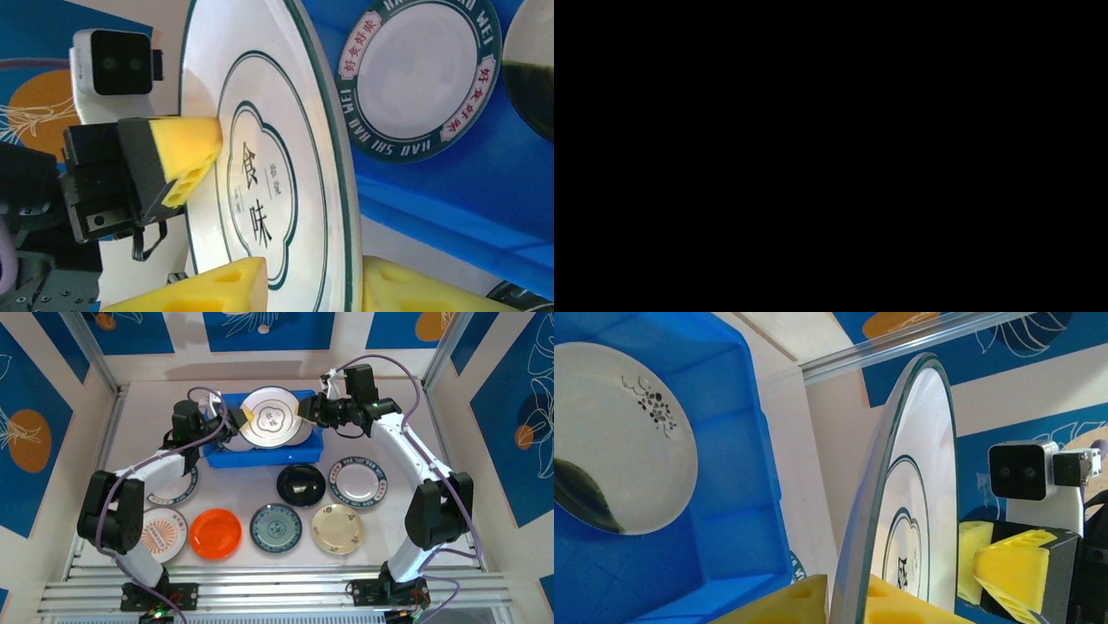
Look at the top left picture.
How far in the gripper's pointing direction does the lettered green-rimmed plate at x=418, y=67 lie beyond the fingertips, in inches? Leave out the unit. 10.8
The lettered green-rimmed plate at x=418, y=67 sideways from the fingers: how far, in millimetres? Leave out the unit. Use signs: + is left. -101
